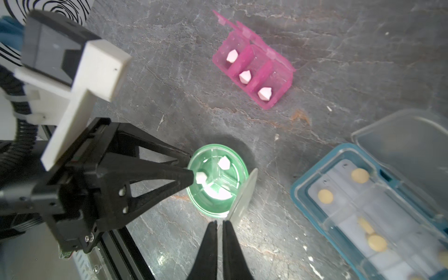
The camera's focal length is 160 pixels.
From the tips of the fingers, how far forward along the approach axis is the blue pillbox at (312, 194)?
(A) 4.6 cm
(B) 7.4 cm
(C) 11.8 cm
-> A
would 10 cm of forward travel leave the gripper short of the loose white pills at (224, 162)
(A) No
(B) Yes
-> A
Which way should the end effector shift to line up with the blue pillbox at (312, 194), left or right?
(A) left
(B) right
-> B
